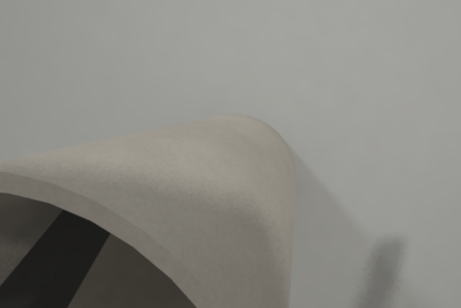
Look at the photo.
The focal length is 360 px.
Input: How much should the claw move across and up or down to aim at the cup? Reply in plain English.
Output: I'd say 2.2 cm left and 3.1 cm up.
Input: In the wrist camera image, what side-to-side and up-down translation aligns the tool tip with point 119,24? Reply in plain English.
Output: 7.5 cm left and 3.8 cm up, roughly.
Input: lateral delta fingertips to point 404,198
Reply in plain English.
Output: 5.0 cm right, approximately.
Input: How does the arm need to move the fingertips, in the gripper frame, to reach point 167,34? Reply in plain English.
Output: 5.3 cm left, 3.5 cm up and 8.2 cm forward, relative to the hand.
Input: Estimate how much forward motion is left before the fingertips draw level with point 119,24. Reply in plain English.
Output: Estimated 8.7 cm.
